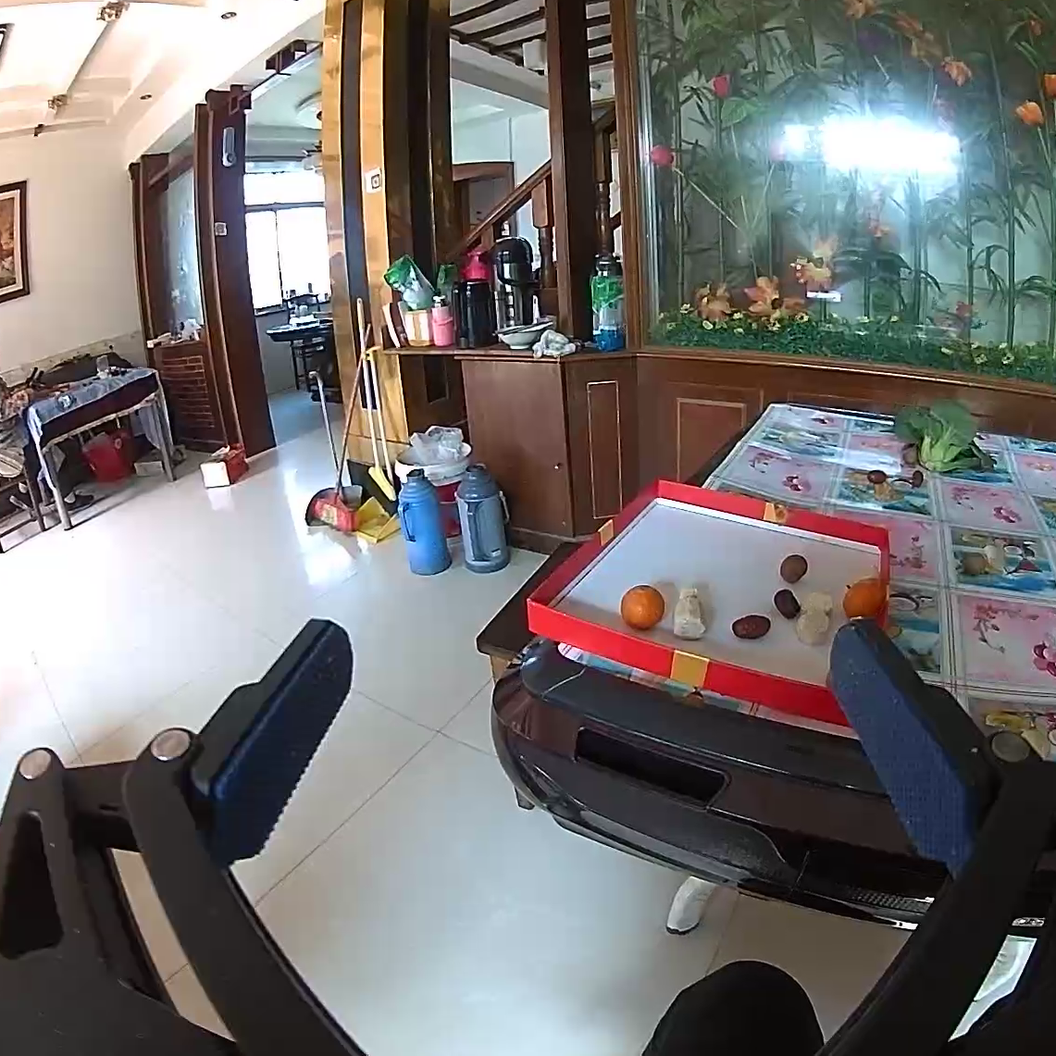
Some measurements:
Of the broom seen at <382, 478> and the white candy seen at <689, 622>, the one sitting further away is the broom.
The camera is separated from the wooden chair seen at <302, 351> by 448.6cm.
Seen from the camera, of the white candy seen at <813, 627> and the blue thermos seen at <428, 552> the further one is the blue thermos.
